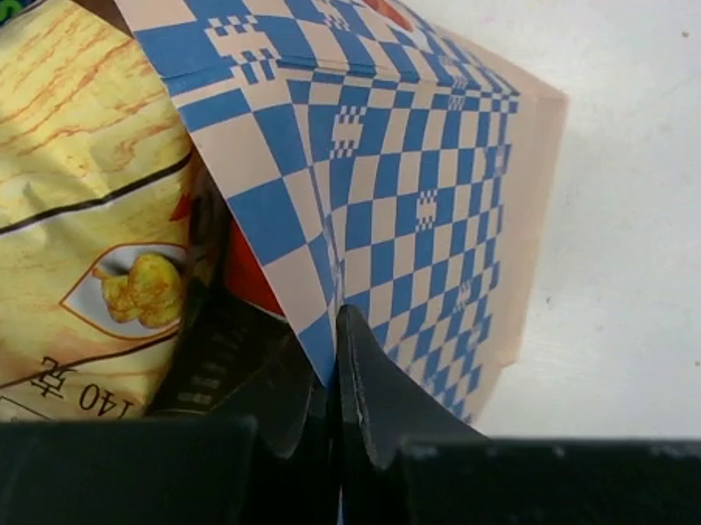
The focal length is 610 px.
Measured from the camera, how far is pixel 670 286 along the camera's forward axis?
448 mm

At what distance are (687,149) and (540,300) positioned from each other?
148 millimetres

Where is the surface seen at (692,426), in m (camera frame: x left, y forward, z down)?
(-0.258, 0.465, 0.124)

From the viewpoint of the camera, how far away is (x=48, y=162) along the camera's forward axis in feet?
0.350

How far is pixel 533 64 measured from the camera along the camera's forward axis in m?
0.432

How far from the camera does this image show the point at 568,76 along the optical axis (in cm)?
43.1

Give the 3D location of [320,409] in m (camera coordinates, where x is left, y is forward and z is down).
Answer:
(0.004, 0.087, 0.021)

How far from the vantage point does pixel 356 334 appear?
12.0cm

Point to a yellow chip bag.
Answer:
(17,205)

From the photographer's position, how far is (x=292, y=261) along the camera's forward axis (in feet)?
0.357

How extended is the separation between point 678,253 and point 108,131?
43.8 cm

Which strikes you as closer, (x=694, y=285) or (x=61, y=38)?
(x=61, y=38)

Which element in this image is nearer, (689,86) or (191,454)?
(191,454)

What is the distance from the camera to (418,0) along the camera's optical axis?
43.1 cm

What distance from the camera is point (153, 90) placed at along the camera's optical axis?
11.1cm

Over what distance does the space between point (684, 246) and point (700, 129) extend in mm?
83

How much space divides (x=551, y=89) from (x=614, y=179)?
80 mm

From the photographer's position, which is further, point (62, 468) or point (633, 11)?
point (633, 11)
